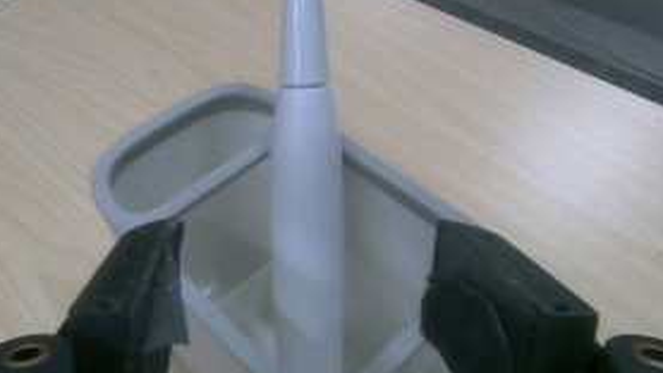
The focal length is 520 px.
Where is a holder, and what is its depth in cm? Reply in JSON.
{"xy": [147, 151], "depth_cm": 18.1}
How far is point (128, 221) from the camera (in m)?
0.15
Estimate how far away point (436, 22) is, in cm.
40.6
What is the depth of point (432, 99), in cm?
35.1
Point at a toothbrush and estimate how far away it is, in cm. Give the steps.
Pixel: (307, 211)
Endpoints: (271, 166), (341, 166)
Size in the image = 341 - 271 = 70 px
True size ≈ 2.2 cm
Distance from the camera = focal length × true size / size in the image = 520 × 2.2 / 70 = 16.3 cm
